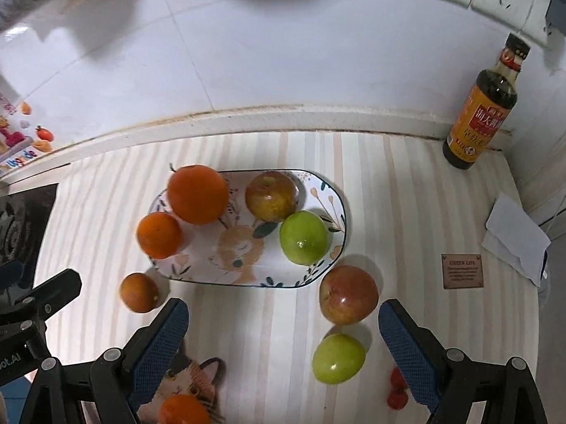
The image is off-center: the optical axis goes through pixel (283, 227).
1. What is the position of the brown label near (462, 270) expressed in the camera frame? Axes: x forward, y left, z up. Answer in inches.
(11.2, -9.7, -2.1)
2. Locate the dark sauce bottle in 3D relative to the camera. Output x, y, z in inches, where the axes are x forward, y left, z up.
(9.8, -10.2, 5.9)
